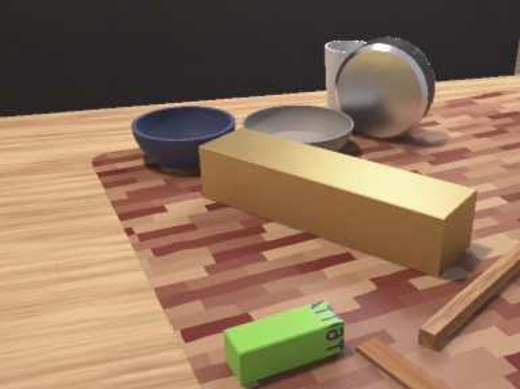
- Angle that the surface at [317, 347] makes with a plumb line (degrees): 0
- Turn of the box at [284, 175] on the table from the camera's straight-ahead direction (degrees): 50
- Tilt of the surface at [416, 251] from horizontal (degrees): 90
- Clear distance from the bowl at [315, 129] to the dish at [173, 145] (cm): 0.5
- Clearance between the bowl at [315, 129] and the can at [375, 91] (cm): 0.6
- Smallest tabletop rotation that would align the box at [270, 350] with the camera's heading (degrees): 68
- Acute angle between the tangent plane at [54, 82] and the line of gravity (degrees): 0
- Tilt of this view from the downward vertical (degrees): 64
